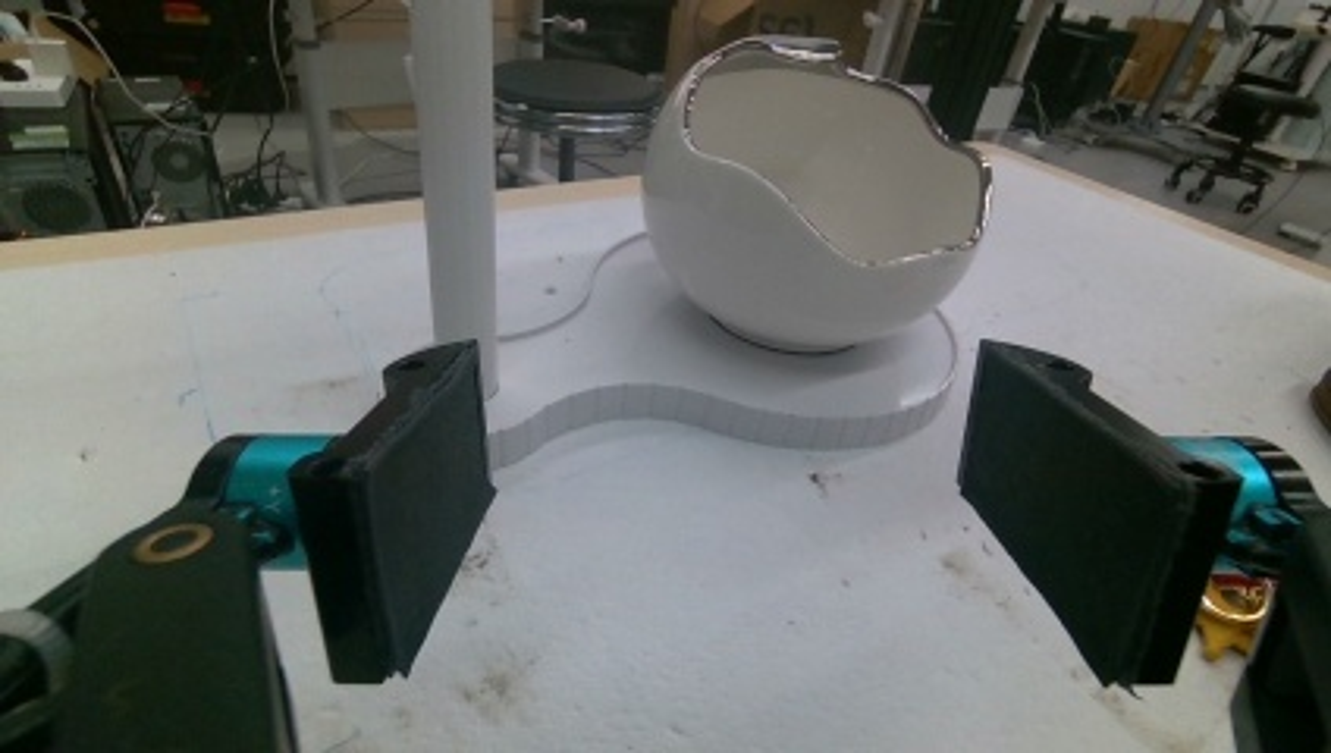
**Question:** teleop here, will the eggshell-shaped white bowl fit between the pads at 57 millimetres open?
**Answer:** no

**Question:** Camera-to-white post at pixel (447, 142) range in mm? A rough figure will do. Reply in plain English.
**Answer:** I'd say 185 millimetres.

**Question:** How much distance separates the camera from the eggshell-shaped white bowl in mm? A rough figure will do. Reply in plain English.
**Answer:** 330 millimetres from the camera.

